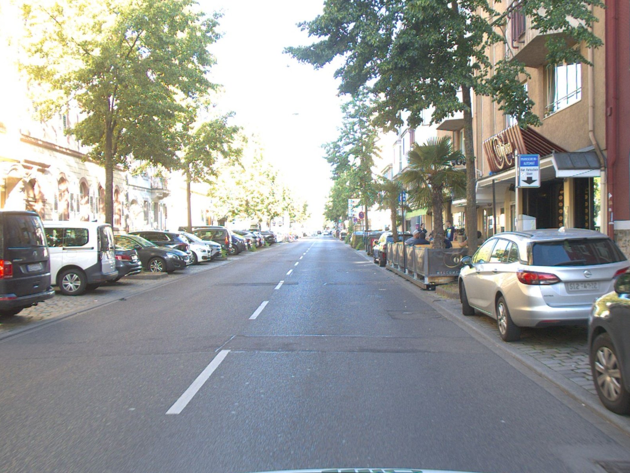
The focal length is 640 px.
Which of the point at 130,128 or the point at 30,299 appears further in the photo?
the point at 130,128

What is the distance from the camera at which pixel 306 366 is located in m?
7.26

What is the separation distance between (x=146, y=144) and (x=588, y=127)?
15.1 meters

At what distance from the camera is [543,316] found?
8080 millimetres

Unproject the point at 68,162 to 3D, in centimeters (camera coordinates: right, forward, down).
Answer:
(-1189, 3118, -340)

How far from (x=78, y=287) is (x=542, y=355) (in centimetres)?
1233

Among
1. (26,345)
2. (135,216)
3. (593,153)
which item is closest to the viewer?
(26,345)

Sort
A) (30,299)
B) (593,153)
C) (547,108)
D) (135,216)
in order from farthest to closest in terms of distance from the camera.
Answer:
(135,216) → (547,108) → (593,153) → (30,299)

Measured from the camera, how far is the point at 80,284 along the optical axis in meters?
16.4

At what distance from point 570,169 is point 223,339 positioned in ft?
36.9

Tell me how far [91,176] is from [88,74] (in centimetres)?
1675

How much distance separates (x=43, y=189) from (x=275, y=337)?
2255cm

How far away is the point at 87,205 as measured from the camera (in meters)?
33.9

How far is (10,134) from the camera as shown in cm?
2557

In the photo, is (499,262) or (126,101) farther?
(126,101)

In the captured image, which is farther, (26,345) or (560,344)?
(26,345)

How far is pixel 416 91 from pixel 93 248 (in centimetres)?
926

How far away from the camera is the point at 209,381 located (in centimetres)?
672

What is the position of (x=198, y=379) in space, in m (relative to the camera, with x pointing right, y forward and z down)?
(-1.19, 6.59, 1.40)

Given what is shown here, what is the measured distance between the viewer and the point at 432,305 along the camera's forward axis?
13.0m

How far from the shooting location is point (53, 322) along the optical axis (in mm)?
11695

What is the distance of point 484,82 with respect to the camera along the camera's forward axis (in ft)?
44.1

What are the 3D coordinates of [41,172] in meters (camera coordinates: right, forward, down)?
(-11.87, 28.03, -2.63)
